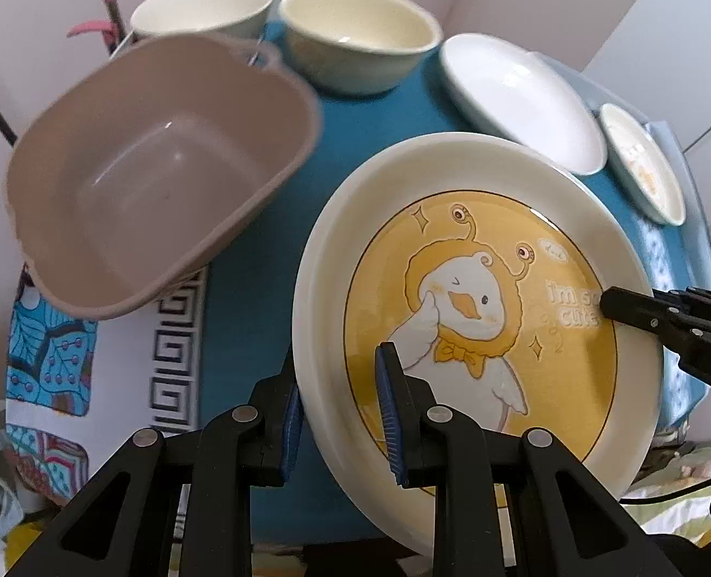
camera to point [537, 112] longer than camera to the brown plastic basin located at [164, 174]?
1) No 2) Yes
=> 2
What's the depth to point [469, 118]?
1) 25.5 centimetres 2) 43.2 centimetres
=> 1
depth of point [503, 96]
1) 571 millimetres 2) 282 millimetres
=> 2
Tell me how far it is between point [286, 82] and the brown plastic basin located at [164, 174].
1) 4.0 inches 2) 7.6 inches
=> 1
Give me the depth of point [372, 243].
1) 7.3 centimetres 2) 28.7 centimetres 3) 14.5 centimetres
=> 3
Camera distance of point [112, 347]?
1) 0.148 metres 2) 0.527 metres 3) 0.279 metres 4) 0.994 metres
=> 1
